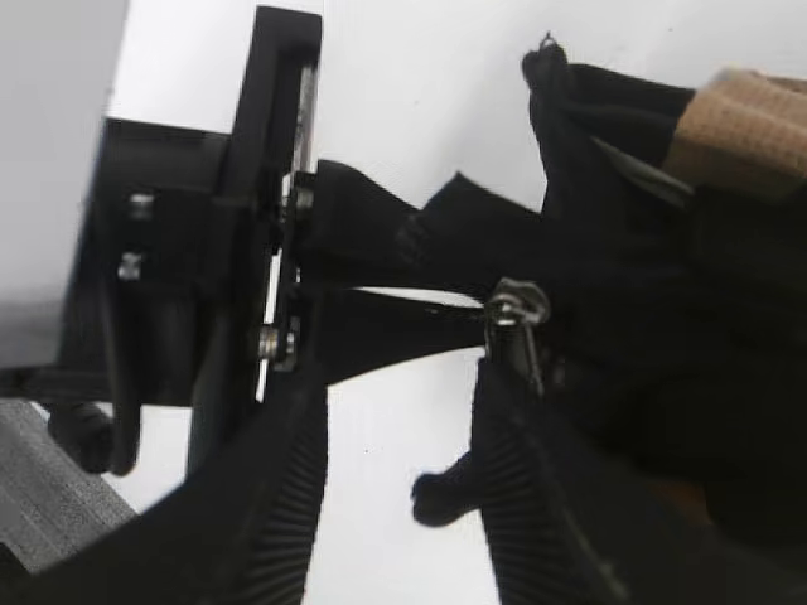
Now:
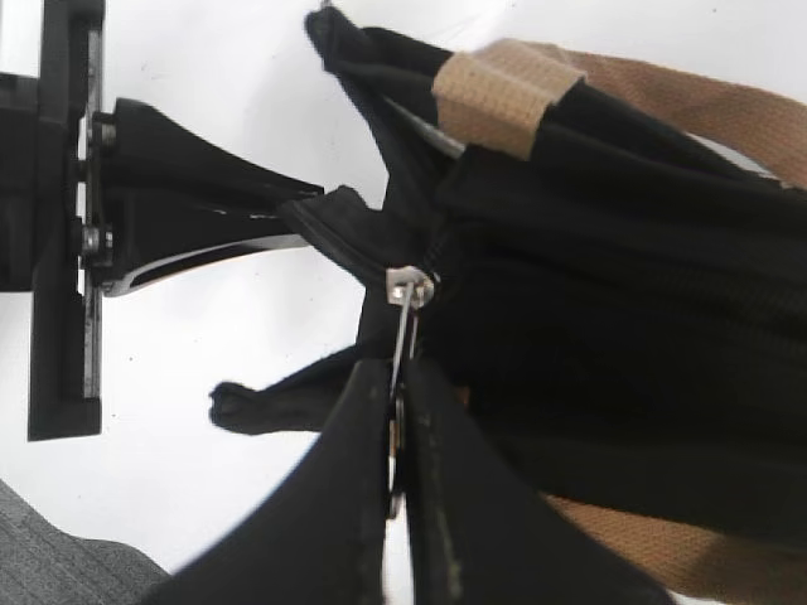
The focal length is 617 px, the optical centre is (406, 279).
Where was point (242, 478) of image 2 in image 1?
[383, 528]
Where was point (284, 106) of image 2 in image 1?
[427, 144]
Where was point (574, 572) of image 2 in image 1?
on the gripper
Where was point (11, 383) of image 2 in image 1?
[159, 418]
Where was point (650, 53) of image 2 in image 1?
out of view
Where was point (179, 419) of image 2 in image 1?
hidden
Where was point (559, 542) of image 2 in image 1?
on the gripper
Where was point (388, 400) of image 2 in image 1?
on the gripper
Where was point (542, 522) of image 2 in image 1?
on the gripper
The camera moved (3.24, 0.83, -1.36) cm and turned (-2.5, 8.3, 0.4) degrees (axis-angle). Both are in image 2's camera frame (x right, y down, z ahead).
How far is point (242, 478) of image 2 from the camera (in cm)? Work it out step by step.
In image 1: (383, 528)
Lens distortion: small
Corrected for the turn = (383, 528) rotated by (2.5, -8.3, -0.4) degrees = (295, 501)
Disparity in x = 295 - 242 = 53 px
Pixels from centre = 295 - 406 = -111 px
Depth = (focal length * move right - pixels from centre * move ahead) / disparity = (617 * 3.24 - (-111) * (-1.36)) / 53 = (1999.08 - 150.96) / 53 = 1848.12 / 53 = 34.9 cm
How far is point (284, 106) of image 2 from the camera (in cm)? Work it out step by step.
In image 1: (427, 144)
Lens distortion: small
Corrected for the turn = (427, 144) rotated by (2.5, -8.3, -0.4) degrees = (336, 115)
Disparity in x = 336 - 284 = 52 px
Pixels from centre = 336 - 406 = -70 px
Depth = (focal length * move right - pixels from centre * move ahead) / disparity = (617 * 3.24 - (-70) * (-1.36)) / 52 = (1999.08 - 95.2) / 52 = 1903.88 / 52 = 36.6 cm
